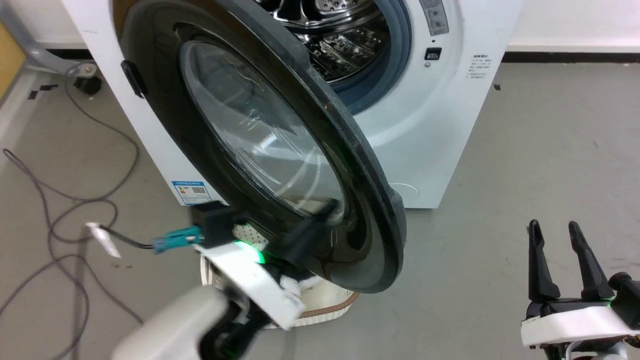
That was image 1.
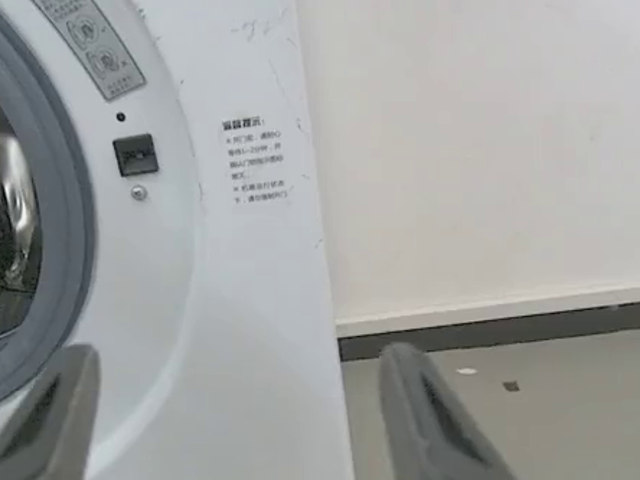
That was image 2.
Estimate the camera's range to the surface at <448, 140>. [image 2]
87.9 cm
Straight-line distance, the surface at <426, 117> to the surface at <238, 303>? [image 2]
51.7 cm
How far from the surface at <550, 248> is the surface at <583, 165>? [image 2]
11.0 cm
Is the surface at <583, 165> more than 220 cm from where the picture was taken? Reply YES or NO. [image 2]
NO
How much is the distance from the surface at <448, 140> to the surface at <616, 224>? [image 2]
24.0 cm
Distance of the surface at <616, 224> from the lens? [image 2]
92.8 cm
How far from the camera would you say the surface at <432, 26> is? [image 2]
82.6 cm
